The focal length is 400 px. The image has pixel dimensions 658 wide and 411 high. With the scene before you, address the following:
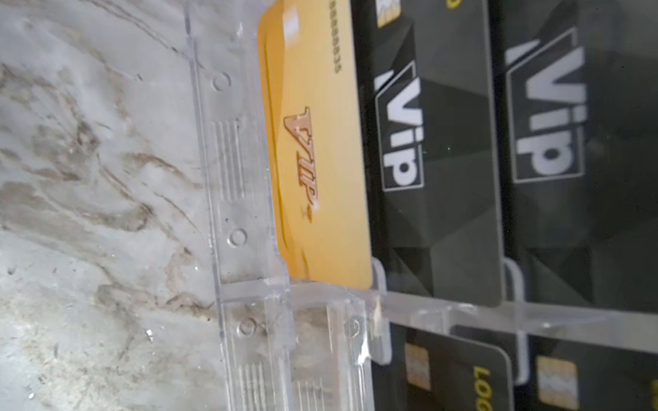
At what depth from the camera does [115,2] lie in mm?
167

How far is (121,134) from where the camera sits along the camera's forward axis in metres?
0.17

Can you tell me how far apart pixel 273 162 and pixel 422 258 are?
0.07 metres

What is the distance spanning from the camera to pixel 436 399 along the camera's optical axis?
0.10m

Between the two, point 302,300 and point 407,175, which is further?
point 302,300

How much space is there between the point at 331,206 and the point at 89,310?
117mm

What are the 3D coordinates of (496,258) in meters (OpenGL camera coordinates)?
(0.036, -0.011, -0.084)

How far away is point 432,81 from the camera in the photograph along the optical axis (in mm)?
99

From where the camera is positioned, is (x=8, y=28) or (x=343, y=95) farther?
(x=8, y=28)

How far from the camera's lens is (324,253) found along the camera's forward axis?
0.12 m

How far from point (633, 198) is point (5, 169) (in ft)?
0.68

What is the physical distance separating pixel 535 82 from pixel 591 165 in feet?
0.07

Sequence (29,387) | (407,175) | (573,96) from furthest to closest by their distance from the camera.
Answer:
(29,387) → (407,175) → (573,96)

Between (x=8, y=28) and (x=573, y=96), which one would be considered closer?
(x=573, y=96)

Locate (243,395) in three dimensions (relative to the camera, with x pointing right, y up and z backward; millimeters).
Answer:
(-38, -79, -171)

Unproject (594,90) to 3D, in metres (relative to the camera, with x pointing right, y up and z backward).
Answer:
(0.052, 0.021, -0.079)

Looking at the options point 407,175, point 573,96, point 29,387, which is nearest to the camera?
point 573,96

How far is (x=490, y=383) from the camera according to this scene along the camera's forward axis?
0.09 metres

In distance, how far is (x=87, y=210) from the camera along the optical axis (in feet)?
0.54

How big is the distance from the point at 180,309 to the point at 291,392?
6.0 cm

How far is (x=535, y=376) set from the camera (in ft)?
0.29

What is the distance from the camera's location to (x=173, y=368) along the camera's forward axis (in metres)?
0.17

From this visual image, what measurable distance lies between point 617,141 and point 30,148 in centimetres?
19.5
